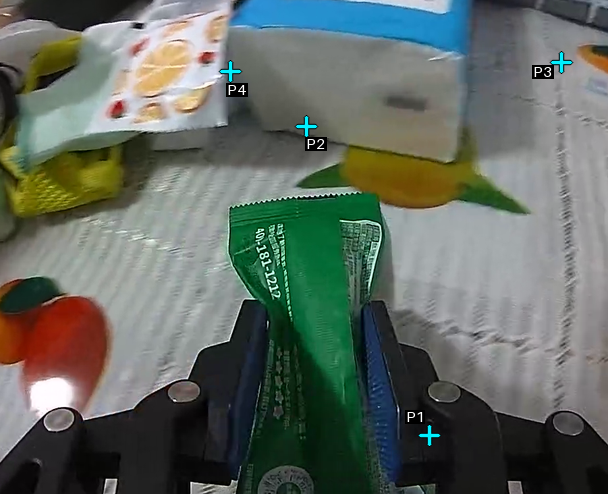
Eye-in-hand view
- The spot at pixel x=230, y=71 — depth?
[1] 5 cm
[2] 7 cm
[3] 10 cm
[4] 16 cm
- 4
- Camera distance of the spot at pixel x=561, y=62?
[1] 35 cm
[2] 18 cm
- 2
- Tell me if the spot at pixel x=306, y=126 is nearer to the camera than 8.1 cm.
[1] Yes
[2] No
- 2
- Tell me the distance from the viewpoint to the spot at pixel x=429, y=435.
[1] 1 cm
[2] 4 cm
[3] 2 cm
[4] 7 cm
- 4
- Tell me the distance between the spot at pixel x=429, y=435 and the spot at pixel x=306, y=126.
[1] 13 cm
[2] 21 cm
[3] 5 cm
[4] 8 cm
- 1
